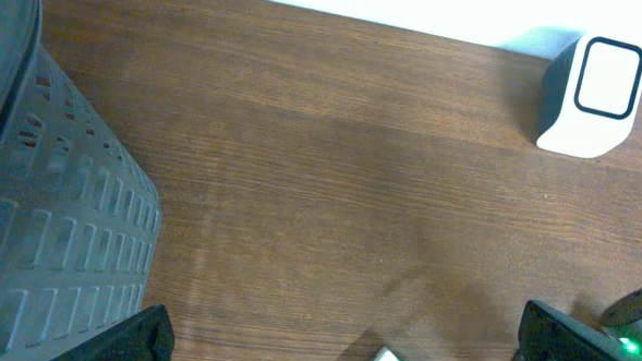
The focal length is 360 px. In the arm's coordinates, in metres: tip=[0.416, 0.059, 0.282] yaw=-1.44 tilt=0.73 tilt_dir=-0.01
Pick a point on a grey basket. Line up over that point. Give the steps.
Grey basket: pixel (80, 211)
Going straight down, the gripper lands at: (312, 302)
Error right in the image ≈ -0.145 m
Error up in the image ≈ 0.054 m
Image right, in the arm's axes = (cos(yaw), sin(yaw)) = (cos(-1.44), sin(-1.44)) = (0.130, -0.991)
Image up, in the arm's axes = (-sin(yaw), cos(yaw)) = (0.991, 0.130)
Move = error right × image right + error up × image up = -0.145 × (0.130, -0.991) + 0.054 × (0.991, 0.130) = (0.035, 0.151) m
New position = tip + move = (0.416, 0.059) + (0.035, 0.151) = (0.451, 0.210) m
Distance to move = √(0.035² + 0.151²) = 0.155 m
Lined up before the move (within 0.02 m)? 0.155 ≥ 0.02, so no
